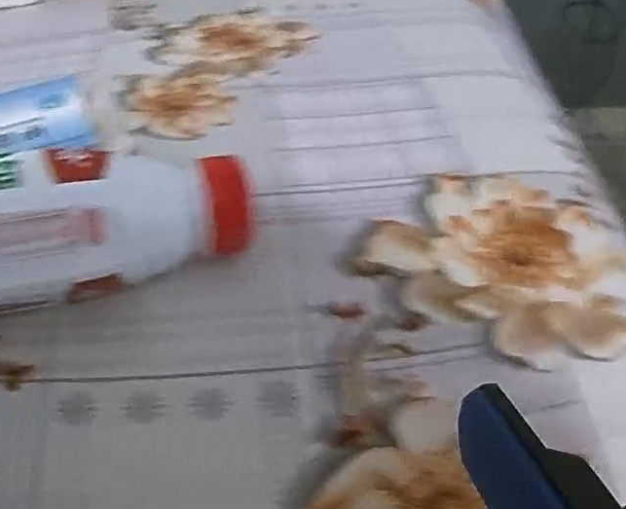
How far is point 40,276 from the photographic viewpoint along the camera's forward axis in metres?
0.192

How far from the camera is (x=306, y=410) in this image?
0.616 ft

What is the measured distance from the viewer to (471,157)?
0.955 ft

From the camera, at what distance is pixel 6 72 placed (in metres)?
0.338

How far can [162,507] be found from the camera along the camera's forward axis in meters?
0.159

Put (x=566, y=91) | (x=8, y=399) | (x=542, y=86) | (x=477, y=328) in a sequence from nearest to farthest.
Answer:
(x=8, y=399) → (x=477, y=328) → (x=542, y=86) → (x=566, y=91)

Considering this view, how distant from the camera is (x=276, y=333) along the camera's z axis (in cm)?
20.9

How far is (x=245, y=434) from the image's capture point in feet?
0.590

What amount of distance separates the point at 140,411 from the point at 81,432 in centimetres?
2.1

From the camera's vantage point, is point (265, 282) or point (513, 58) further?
point (513, 58)

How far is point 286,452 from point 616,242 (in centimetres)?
17.7

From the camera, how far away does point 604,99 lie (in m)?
1.195

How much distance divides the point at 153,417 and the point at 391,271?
107mm

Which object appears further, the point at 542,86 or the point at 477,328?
the point at 542,86

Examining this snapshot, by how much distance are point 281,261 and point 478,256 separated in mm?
81

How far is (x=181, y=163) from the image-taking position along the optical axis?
0.906 ft

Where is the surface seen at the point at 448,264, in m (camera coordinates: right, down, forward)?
(0.055, 0.004, 0.238)

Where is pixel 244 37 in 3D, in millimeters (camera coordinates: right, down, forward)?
(-43, -144, 378)

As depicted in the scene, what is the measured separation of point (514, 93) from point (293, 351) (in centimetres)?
23.0

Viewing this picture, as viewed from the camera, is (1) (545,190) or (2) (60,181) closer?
(2) (60,181)

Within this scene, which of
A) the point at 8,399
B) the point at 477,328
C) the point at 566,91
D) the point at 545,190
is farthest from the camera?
the point at 566,91

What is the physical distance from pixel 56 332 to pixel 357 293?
0.112m

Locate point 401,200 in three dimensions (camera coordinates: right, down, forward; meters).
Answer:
(0.040, -0.023, 0.264)
